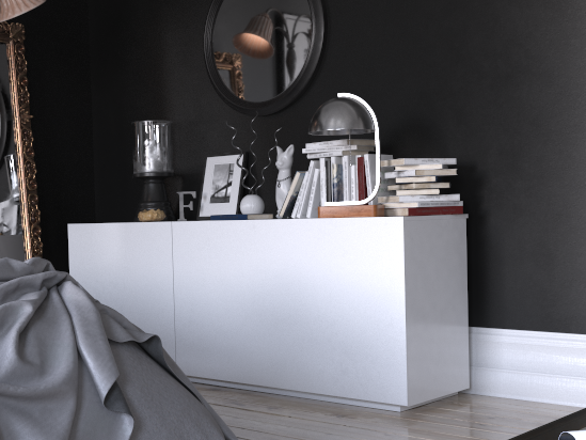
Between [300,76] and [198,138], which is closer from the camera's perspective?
[300,76]

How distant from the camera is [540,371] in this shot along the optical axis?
4.51 metres

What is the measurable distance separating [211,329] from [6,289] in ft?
6.64

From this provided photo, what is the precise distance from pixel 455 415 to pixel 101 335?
184cm

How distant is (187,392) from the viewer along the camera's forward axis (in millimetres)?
3281

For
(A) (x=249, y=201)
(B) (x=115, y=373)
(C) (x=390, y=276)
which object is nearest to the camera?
(B) (x=115, y=373)

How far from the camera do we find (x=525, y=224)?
15.0ft

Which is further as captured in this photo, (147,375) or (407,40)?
(407,40)

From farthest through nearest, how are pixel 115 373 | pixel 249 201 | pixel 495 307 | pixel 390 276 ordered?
pixel 249 201 → pixel 495 307 → pixel 390 276 → pixel 115 373

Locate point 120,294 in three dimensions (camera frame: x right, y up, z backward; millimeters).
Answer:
(-1004, -431, -5430)

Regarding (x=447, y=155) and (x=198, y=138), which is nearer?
(x=447, y=155)

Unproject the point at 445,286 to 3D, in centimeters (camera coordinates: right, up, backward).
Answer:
(71, -31, -449)

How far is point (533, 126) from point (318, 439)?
1.81 metres

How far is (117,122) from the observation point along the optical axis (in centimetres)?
639

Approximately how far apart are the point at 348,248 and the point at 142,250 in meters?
1.42

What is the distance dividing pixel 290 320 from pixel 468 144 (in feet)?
4.02

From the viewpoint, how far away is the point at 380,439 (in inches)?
150

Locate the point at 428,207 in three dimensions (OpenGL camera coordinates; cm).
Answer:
(62, 6, -447)

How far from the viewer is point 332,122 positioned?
4404 millimetres

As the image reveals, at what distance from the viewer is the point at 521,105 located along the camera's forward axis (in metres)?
4.57

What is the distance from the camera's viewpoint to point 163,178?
590 centimetres

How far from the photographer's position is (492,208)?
467 centimetres

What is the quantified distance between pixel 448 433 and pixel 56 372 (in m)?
1.76
